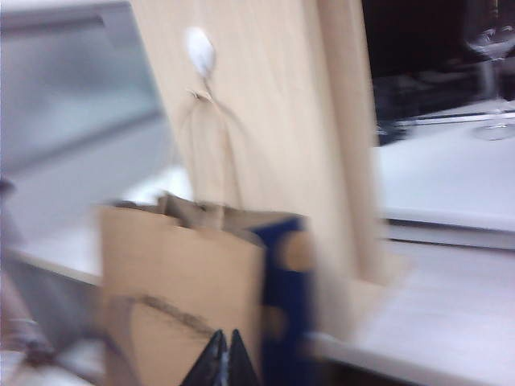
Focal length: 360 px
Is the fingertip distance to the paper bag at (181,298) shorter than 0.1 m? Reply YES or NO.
NO
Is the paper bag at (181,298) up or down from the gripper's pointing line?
down
